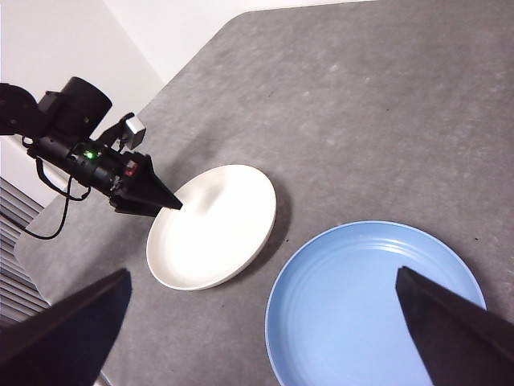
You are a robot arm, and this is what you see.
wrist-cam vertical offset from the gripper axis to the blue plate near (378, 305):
15.8 cm down.
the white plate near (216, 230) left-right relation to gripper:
Left.
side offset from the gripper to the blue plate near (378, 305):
11.1 cm to the right.
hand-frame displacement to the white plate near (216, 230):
6.5 cm to the left, 15.9 cm down, 34.5 cm forward.
